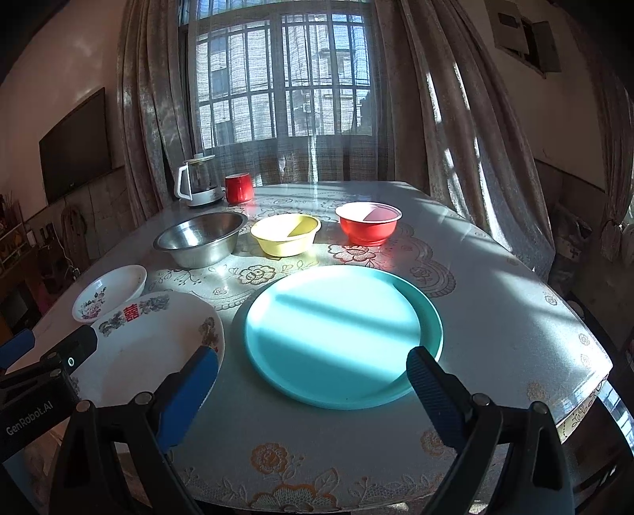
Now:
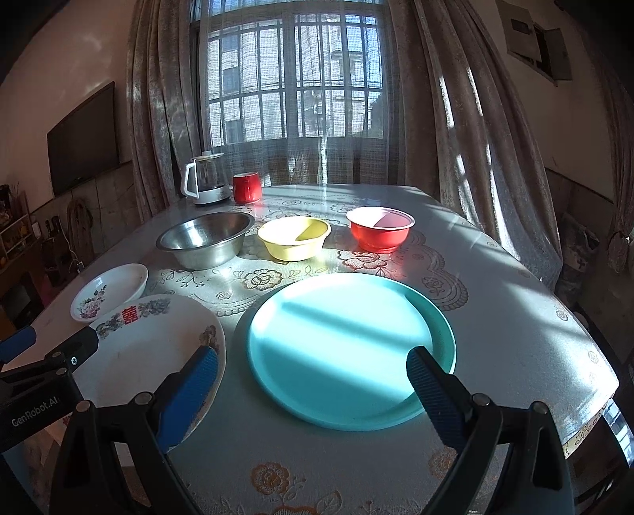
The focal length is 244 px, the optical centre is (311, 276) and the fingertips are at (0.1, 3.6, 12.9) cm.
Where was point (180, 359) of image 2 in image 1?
[180, 352]
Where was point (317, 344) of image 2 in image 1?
[310, 332]
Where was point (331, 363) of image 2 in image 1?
[324, 348]
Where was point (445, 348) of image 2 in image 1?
[432, 333]
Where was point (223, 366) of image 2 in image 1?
[222, 355]
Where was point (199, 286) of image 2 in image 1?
[196, 284]
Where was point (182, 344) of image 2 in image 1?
[182, 338]
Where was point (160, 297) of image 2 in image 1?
[160, 294]
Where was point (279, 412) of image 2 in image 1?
[277, 395]
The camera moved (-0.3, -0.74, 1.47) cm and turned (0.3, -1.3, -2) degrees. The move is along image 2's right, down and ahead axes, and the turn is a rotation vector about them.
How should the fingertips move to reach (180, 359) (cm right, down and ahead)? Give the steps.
Match in image 1: (180, 352)
Lens distortion: too large to triangulate
Depth ≈ 20.1 cm
Right of the camera ≈ -12.7 cm
Down from the camera ≈ 8.0 cm
From the fingertips = (right, down, depth) - fingertips = (-12.7, 8.0, 20.1) - (0.1, 3.6, 12.9) = (-12.8, 4.4, 7.2) cm
Between the fingers? no
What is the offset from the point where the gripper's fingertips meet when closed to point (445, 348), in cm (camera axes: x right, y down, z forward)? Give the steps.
Match in image 1: (432, 333)
Lens distortion: too large to triangulate
Depth ≈ 20.3 cm
Right of the camera ≈ 12.9 cm
Down from the camera ≈ 6.9 cm
From the fingertips = (right, down, depth) - fingertips = (12.9, 6.9, 20.3) - (0.1, 3.6, 12.9) = (12.8, 3.3, 7.4) cm
Between the fingers? no
